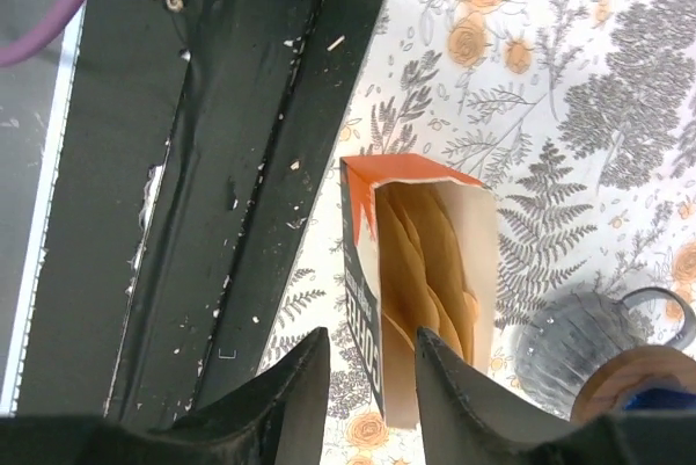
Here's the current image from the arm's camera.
TCP approach distance the brown paper coffee filter seen at (441, 251)	99 millimeters.
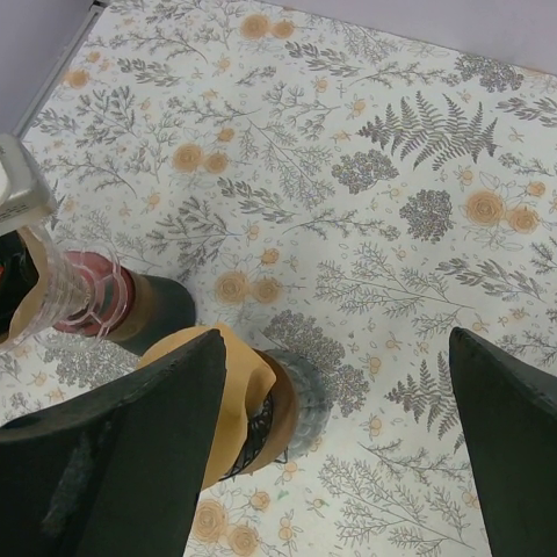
TCP approach distance the brown paper coffee filter seen at (248, 382)	56 millimeters.
